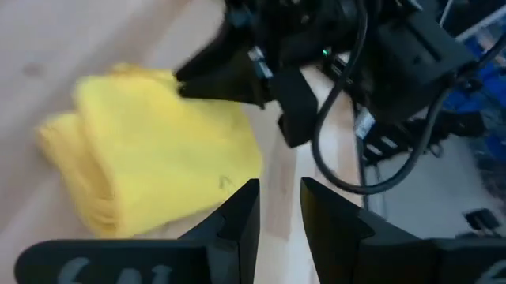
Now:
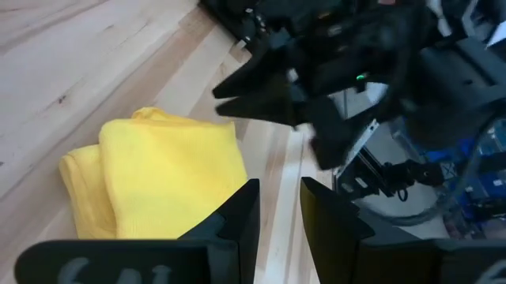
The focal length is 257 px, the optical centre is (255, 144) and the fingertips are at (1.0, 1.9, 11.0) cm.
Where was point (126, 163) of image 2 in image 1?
[112, 127]
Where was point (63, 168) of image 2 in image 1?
[41, 140]
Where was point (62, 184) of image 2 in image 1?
[45, 157]
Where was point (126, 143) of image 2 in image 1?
[110, 104]
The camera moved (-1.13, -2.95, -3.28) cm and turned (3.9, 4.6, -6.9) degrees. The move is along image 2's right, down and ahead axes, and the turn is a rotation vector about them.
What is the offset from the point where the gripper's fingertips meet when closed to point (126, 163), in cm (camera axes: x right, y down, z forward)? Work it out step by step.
In image 1: (112, 127)
Lens distortion: small
With the camera's turn undone = (112, 127) rotated by (-3.9, -4.6, 6.9) degrees = (87, 125)
Disparity in x = 87 - 126 = -39 px
Pixels from centre = 87 - 255 = -168 px
Depth = (focal length * move right - pixels from centre * move ahead) / disparity = (257 * (-1.13) - (-168) * (-3.28)) / (-39) = (-290.41 - 551.04) / (-39) = -841.45 / (-39) = 21.6 cm
Right of the camera: about -11.0 cm
Down from the camera: about 1.6 cm
From the fingertips = (right, down, depth) - fingertips = (-11.0, 1.6, 21.6) - (1.0, 1.9, 11.0) = (-12.0, -0.3, 10.6) cm
Between the fingers? no
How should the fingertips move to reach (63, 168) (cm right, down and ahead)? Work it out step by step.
In image 1: (41, 140)
Lens distortion: small
With the camera's turn undone = (41, 140) rotated by (-3.9, -4.6, 6.9) degrees = (5, 129)
Disparity in x = 5 - 63 = -58 px
Pixels from centre = 5 - 255 = -250 px
Depth = (focal length * move right - pixels from centre * move ahead) / disparity = (257 * (-1.13) - (-250) * (-3.28)) / (-58) = (-290.41 - 820) / (-58) = -1110.41 / (-58) = 19.1 cm
Right of the camera = (x - centre x) * depth / focal length = (63 - 255) * 19.1 / 257 = -14.3 cm
Down from the camera = (y - centre y) * depth / focal length = (168 - 144) * 19.1 / 257 = 1.8 cm
From the fingertips = (right, down, depth) - fingertips = (-14.3, 1.8, 19.1) - (1.0, 1.9, 11.0) = (-15.3, -0.1, 8.1) cm
Between the fingers? no
